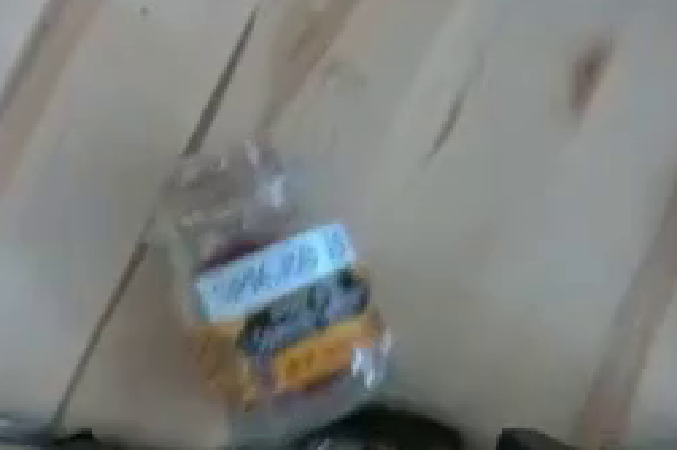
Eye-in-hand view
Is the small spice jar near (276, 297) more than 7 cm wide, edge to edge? Nope.
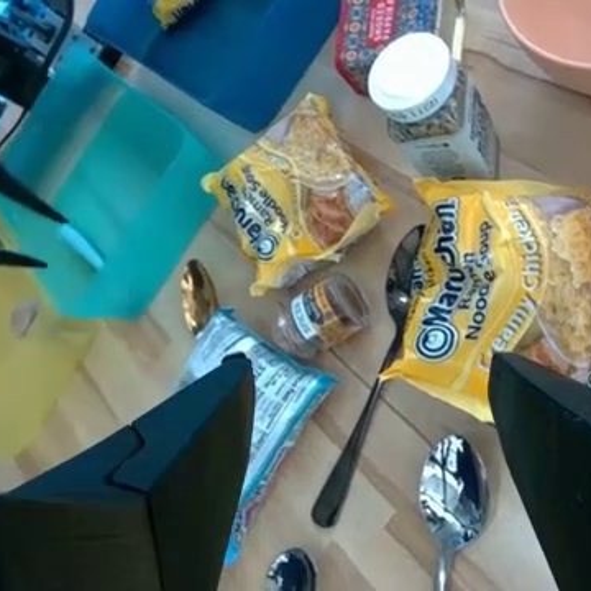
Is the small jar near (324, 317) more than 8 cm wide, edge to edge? Nope.
